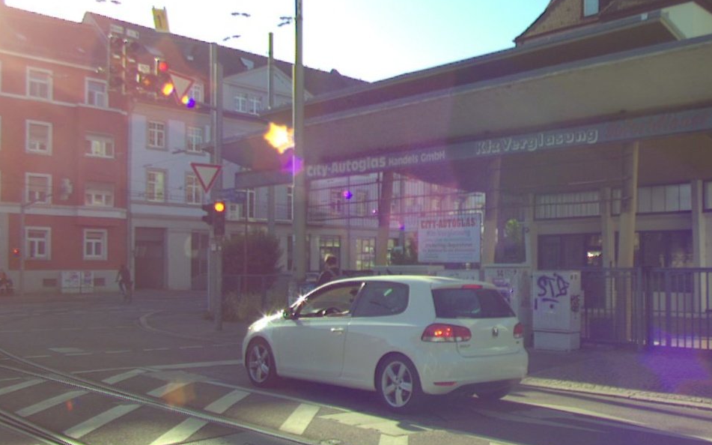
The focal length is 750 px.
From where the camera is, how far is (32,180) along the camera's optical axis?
51717 millimetres

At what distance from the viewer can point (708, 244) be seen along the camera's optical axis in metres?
22.7

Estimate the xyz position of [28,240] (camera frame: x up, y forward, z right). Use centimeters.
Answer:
(-132, 5625, -2274)

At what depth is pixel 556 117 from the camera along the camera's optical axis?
565 inches

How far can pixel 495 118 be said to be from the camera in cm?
1500

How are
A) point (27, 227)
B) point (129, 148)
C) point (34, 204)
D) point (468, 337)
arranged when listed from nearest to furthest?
point (468, 337) → point (34, 204) → point (27, 227) → point (129, 148)

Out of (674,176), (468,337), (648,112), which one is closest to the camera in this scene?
(468,337)

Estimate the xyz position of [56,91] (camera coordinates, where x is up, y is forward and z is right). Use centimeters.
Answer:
(841, 5302, -1954)

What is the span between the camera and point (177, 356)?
14002mm

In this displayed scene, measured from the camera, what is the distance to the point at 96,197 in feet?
177

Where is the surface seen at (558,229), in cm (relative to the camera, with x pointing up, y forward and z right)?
(-25, 2707, 759)

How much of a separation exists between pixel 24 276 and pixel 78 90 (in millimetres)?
12636

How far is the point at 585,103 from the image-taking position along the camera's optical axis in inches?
529

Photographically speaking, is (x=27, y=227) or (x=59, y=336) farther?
(x=27, y=227)

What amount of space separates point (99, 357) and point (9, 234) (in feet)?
133

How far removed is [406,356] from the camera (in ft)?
25.4

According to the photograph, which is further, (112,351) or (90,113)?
(90,113)

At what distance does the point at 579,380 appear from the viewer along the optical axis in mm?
10132

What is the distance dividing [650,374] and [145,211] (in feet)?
165

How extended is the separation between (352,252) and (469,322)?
6169 centimetres

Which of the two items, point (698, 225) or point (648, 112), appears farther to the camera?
point (698, 225)

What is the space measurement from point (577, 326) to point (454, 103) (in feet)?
16.5

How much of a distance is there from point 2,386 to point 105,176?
4593 centimetres
